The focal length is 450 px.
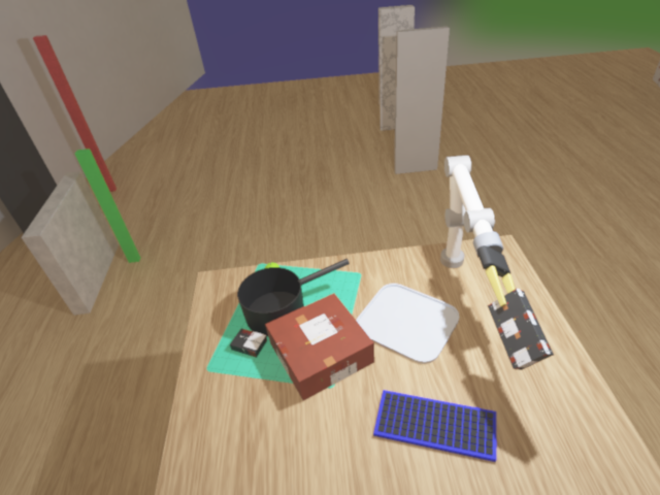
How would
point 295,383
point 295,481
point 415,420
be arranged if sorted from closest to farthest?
point 295,481 → point 415,420 → point 295,383

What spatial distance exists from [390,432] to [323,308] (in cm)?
40.5

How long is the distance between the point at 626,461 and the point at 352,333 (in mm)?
737

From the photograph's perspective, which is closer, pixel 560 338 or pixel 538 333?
pixel 538 333

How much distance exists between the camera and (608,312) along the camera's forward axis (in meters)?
2.438

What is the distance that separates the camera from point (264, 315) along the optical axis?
1.352 meters

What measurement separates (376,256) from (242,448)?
803 mm

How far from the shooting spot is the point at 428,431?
112.6cm

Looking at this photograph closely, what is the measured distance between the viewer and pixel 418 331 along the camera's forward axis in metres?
1.385

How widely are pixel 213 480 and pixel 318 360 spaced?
1.233 feet

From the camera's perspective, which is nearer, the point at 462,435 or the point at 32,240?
the point at 462,435

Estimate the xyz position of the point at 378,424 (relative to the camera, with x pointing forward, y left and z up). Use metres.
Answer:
(1.156, -0.126, -0.456)

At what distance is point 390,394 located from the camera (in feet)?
3.985

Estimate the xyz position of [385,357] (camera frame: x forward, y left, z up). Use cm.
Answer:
(132.7, -16.3, -32.6)

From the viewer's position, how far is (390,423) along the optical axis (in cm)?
115.2

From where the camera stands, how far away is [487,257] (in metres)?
1.150

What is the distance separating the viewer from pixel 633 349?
225.0 centimetres
